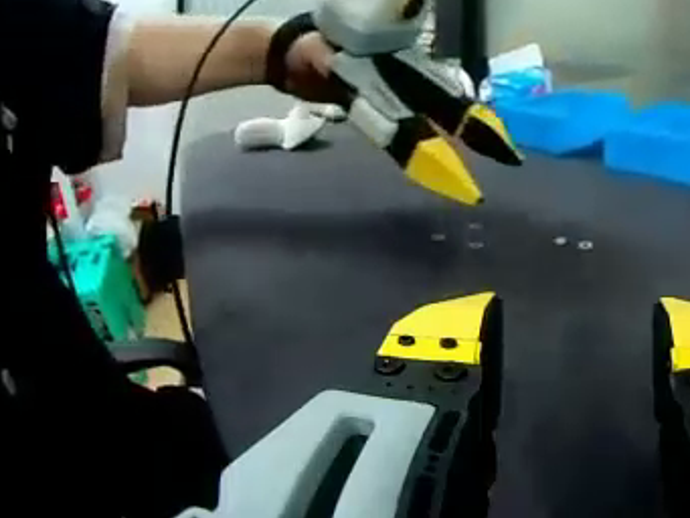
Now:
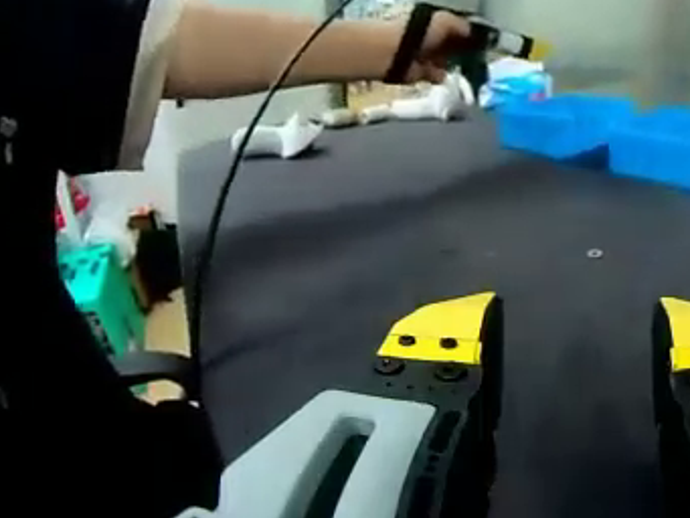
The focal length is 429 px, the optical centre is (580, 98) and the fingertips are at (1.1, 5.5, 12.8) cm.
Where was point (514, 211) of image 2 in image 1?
[511, 205]
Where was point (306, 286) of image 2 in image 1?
[306, 282]
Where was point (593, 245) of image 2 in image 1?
[586, 238]
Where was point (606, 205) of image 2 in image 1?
[603, 200]
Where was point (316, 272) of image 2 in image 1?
[314, 262]
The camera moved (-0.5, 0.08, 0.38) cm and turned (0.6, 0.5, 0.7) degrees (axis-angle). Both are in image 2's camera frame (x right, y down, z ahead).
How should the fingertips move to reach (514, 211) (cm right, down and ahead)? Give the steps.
In image 1: (511, 205)
Lens distortion: small
With the camera's turn undone = (511, 205) rotated by (-0.6, -0.5, -0.7) degrees = (508, 211)
Disparity in x = 508 - 514 = -6 px, too small to triangulate
Estimated depth ~ 35.6 cm
Right of the camera ~ -5.6 cm
Down from the camera ~ 9.7 cm
Offset = (right, down, depth) - fingertips = (-5.6, 9.7, 35.6) - (1.1, 5.5, 12.8) = (-6.7, 4.2, 22.8) cm
Between the fingers? no
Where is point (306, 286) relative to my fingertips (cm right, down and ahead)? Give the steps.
In image 1: (306, 282)
Lens distortion: too large to triangulate
Estimated depth ~ 21.1 cm
Right of the camera ~ -17.3 cm
Down from the camera ~ 11.8 cm
Offset = (right, down, depth) - fingertips = (-17.3, 11.8, 21.1) - (1.1, 5.5, 12.8) = (-18.4, 6.3, 8.3) cm
Between the fingers? no
